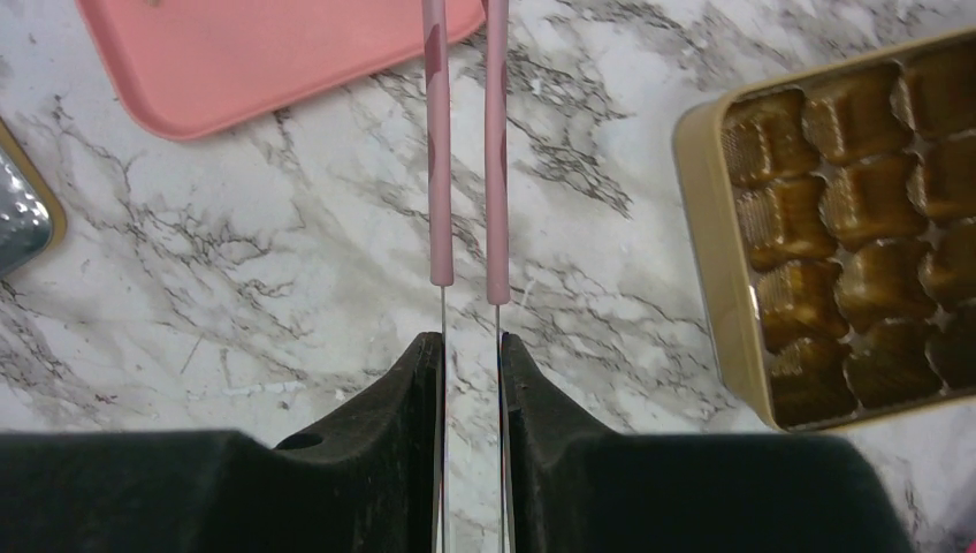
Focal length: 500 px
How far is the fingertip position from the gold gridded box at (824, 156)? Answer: Approx. 20.5 cm
